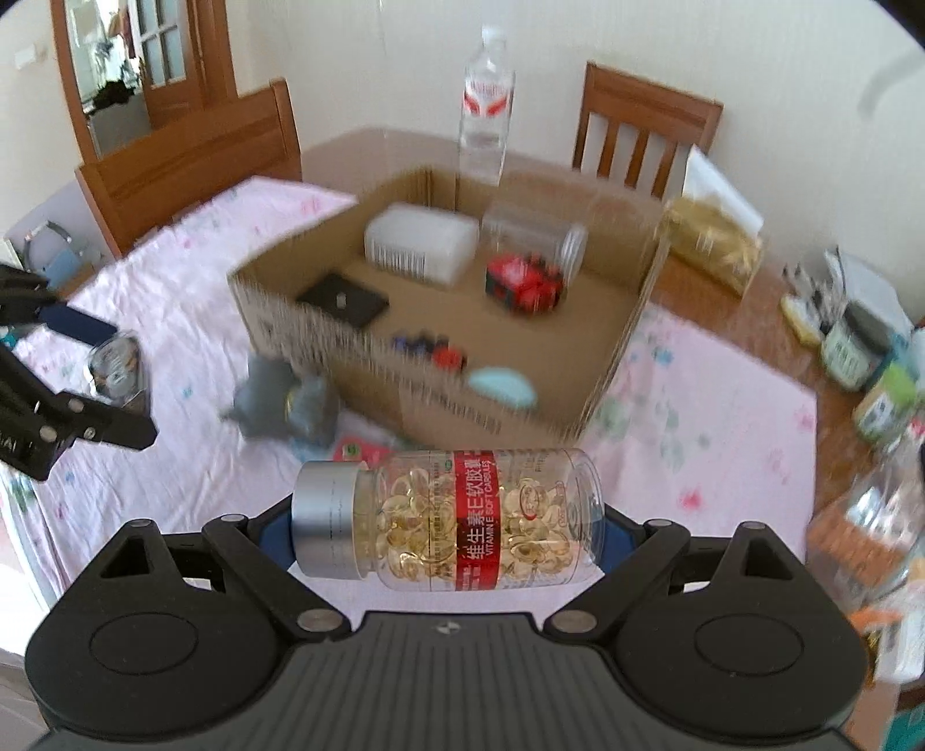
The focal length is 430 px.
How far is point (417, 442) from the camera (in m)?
0.266
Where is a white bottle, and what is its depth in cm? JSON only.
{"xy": [489, 77], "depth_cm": 40.7}
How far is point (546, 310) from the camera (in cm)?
33.9
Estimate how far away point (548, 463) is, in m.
0.115
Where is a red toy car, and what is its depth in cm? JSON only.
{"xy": [525, 282], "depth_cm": 31.8}
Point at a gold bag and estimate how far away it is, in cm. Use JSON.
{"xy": [701, 235], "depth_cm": 40.5}
